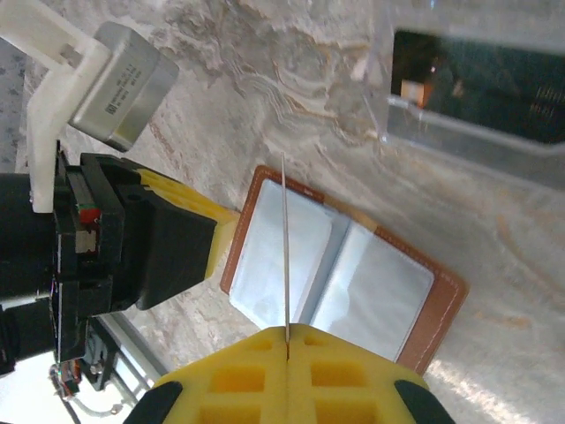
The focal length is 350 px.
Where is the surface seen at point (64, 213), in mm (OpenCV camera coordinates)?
(-85, 0, 132)

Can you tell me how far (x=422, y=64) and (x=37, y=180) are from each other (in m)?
0.16

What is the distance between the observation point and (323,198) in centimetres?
21.6

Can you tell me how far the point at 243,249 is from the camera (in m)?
0.25

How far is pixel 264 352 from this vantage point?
0.07 metres

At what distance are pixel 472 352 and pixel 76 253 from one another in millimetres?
187

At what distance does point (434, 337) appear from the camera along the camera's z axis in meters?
0.15

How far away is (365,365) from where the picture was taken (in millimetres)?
69

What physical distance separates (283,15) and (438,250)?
179 millimetres

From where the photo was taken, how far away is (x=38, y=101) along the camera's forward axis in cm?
12.5

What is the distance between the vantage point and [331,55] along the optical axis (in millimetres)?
211

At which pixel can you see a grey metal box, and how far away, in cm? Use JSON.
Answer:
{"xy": [119, 83], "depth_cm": 12.8}

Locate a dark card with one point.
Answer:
(477,87)

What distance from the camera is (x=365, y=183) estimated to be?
202mm

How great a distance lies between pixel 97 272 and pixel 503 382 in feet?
0.63

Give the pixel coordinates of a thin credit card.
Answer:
(286, 265)

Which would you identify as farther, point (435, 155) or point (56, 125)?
point (435, 155)

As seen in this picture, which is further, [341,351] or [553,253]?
[553,253]

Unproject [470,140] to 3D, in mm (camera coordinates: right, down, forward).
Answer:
(92, -36, 169)
